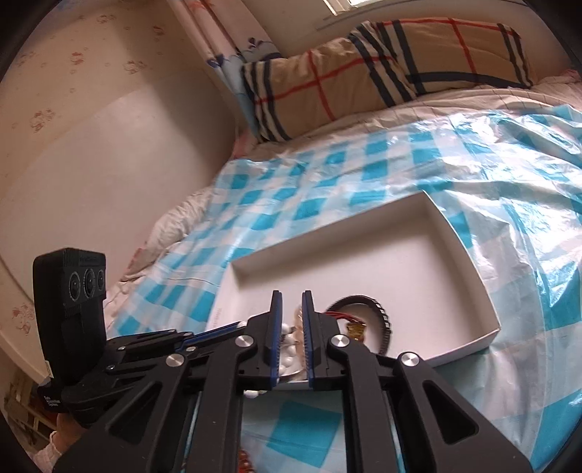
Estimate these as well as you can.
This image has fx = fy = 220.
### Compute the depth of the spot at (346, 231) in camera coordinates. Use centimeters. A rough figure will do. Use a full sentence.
The spot at (346, 231) is at a depth of 28 cm.

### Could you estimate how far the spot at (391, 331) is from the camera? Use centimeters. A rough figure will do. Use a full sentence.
The spot at (391, 331) has a depth from the camera of 18 cm.

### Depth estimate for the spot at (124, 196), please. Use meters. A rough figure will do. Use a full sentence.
The camera is separated from the spot at (124, 196) by 0.68 m.

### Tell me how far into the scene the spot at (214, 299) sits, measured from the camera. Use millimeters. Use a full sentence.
In this image, the depth of the spot at (214, 299) is roughly 347 mm.

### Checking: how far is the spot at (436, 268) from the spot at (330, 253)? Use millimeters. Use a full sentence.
Measured point to point, the spot at (436, 268) and the spot at (330, 253) are 136 mm apart.

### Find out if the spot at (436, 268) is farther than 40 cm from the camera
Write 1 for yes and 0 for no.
0

